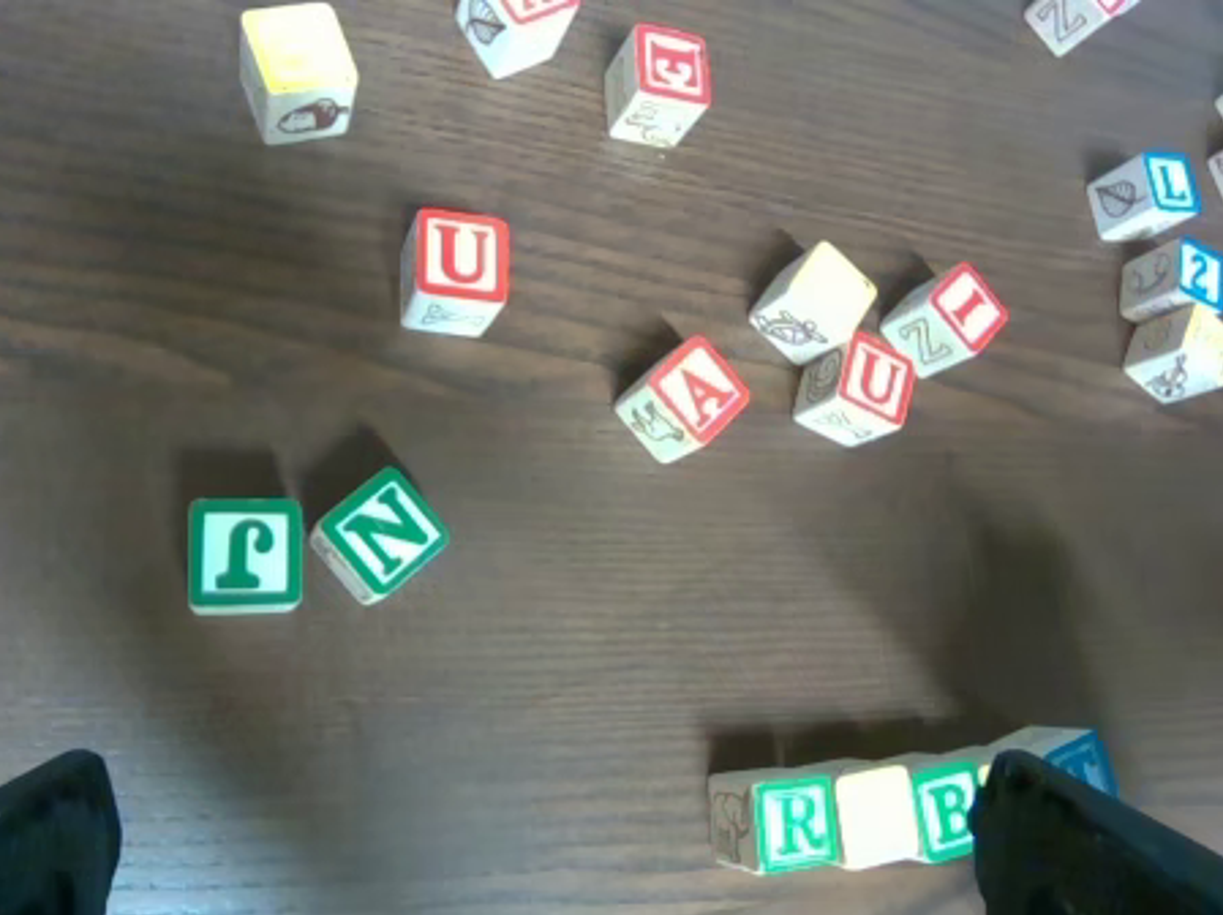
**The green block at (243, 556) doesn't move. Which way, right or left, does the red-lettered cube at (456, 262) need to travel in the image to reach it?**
Left

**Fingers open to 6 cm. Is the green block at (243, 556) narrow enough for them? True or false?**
True

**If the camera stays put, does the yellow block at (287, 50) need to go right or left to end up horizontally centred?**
Right

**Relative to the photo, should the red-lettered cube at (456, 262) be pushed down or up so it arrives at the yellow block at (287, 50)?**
Up

